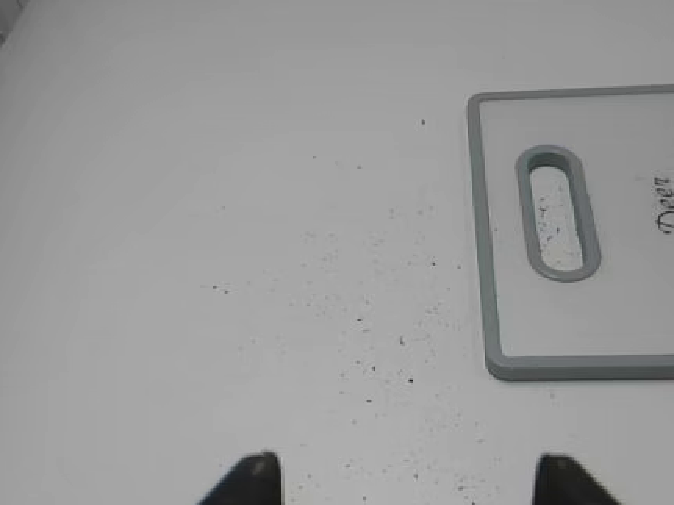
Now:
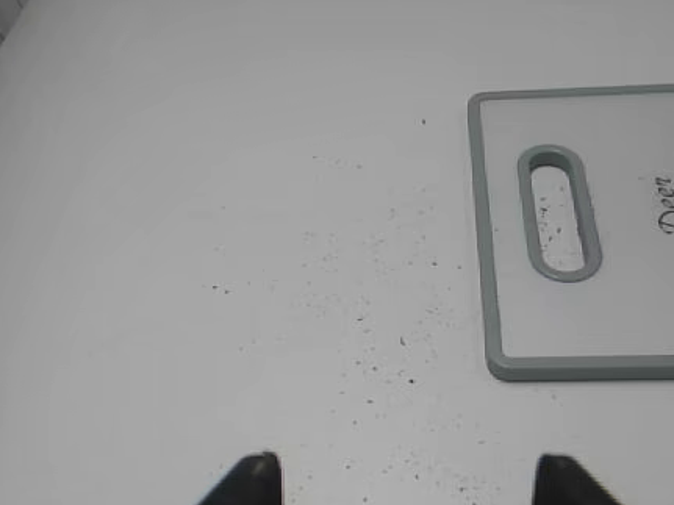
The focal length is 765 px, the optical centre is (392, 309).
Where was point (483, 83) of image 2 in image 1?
[484, 84]
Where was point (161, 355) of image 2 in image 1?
[161, 355]
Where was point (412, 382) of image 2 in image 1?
[411, 382]
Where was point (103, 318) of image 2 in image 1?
[103, 318]
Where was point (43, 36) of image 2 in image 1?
[42, 37]
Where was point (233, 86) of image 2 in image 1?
[233, 87]
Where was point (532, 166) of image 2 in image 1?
[531, 166]
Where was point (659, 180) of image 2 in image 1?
[657, 180]
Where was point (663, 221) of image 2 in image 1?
[662, 221]
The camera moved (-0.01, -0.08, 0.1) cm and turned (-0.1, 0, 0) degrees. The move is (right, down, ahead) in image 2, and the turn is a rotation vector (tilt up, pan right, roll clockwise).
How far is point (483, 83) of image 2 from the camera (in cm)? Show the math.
Same point in image 1: (484, 84)
Lens distortion: small
Without the rotation = (484, 84) rotated by (0.1, 0, 0) degrees = (484, 83)
Parallax in x = 484 - 483 = 1 px, too small to triangulate
Depth ≈ 55.0 cm
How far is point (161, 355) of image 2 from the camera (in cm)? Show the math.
Same point in image 1: (161, 355)
Lens distortion: small
Without the rotation = (161, 355) rotated by (0.1, 0, 0) degrees = (161, 354)
Parallax in y = 354 - 355 = -1 px, too small to triangulate
Depth ≈ 40.9 cm
